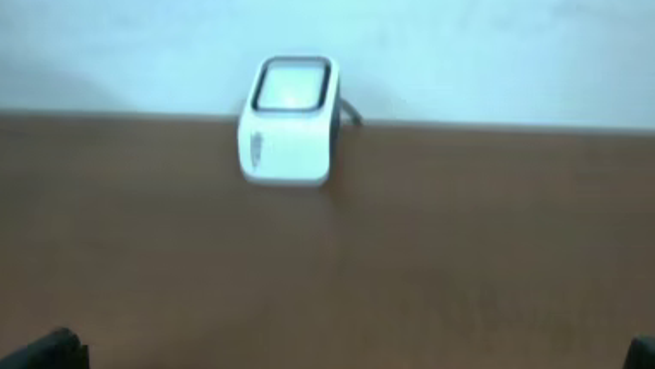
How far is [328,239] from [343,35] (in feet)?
0.85

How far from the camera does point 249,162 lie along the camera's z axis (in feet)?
1.79

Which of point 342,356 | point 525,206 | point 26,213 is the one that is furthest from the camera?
point 26,213

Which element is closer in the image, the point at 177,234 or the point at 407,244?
the point at 407,244

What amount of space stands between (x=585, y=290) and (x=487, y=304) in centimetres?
7.4

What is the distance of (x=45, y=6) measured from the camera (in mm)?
670

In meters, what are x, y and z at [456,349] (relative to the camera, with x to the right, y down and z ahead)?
(0.084, 0.106, 0.361)

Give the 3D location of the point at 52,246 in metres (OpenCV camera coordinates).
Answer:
(-0.236, 0.053, 0.489)

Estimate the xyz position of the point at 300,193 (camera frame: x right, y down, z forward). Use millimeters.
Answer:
(-25, 8, 535)

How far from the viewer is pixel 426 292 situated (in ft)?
1.34

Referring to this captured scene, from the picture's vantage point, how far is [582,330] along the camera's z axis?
1.205 feet

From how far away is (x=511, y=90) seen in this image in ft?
2.00

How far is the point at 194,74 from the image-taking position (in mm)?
679

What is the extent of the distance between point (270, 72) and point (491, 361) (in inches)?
14.27

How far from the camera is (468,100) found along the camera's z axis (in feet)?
2.06

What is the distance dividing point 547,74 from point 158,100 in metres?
0.47

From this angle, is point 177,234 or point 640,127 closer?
point 177,234

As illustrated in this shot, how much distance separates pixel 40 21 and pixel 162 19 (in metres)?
0.16

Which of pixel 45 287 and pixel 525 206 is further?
pixel 525 206

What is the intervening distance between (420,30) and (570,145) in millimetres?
202

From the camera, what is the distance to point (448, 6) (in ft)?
1.90

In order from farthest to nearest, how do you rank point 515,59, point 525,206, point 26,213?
point 515,59 → point 26,213 → point 525,206

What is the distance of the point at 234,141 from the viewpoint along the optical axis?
0.64 m
